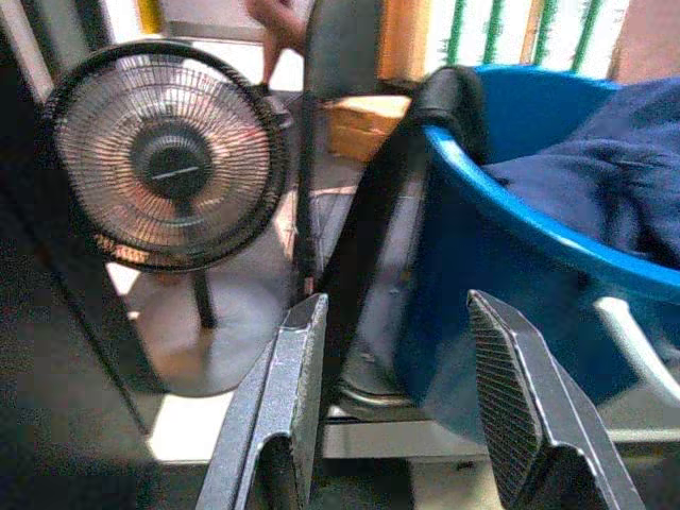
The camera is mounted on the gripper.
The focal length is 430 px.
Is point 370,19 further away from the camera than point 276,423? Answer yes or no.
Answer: yes
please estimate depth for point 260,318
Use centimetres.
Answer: 97.8 cm
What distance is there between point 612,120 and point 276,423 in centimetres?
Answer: 45.1 cm
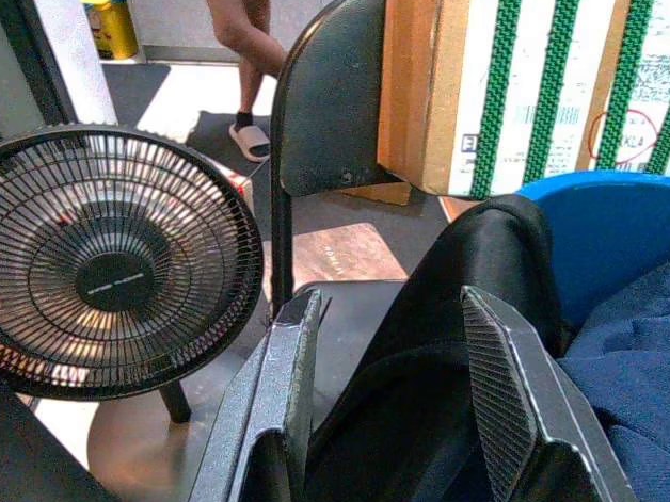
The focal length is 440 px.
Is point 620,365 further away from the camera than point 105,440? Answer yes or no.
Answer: no
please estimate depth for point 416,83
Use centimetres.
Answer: 30.7 cm
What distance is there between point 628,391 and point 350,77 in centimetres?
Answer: 30.8 cm
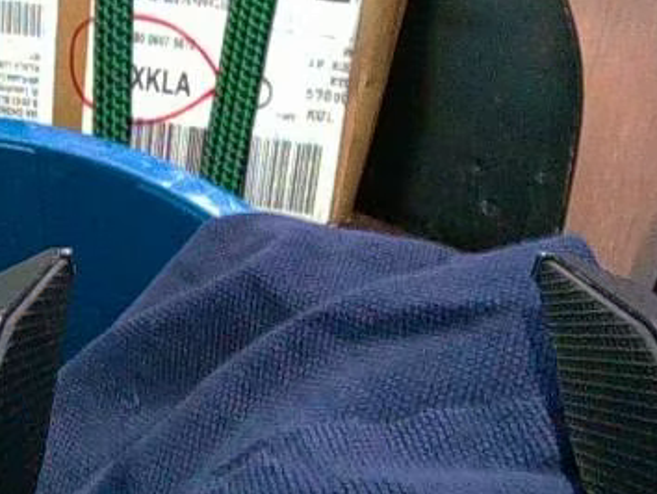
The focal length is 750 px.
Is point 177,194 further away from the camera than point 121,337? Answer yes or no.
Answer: yes
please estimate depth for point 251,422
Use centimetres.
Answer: 12.5 cm
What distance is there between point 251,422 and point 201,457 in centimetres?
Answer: 1.2 cm
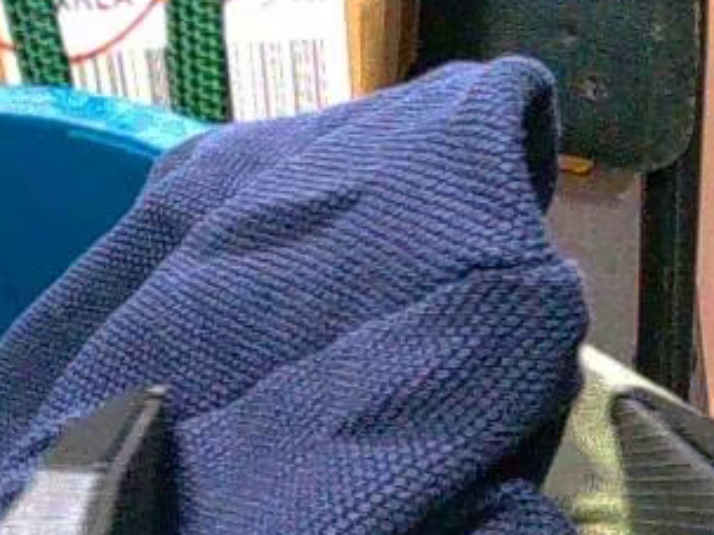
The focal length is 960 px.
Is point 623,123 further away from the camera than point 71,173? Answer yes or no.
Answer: yes
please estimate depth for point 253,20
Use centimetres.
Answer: 25.1 cm
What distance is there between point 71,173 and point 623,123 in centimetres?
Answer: 21.2 cm
